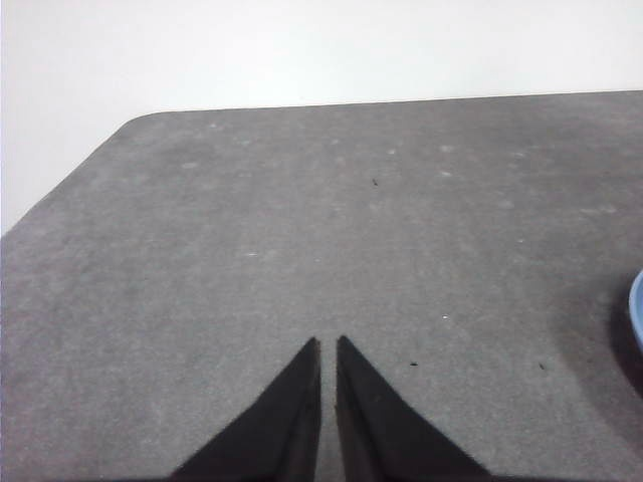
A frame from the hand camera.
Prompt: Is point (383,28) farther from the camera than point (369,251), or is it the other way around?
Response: Point (383,28)

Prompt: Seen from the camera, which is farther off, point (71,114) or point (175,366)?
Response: Point (71,114)

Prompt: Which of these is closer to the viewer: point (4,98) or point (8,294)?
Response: Point (8,294)

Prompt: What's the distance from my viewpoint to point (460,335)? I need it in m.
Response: 0.287 m

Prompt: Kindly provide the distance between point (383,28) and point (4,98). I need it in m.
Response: 0.572 m

